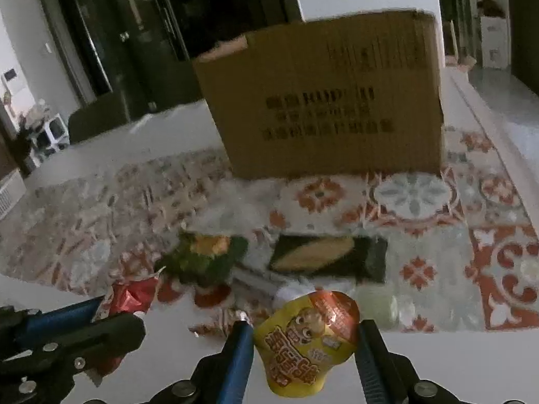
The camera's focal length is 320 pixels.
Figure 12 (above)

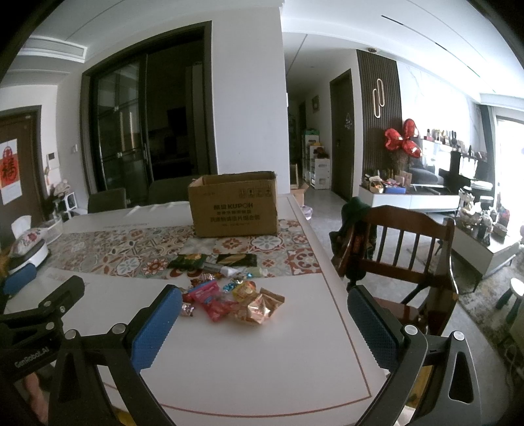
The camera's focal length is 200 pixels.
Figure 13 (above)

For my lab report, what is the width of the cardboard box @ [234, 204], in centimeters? 22.7
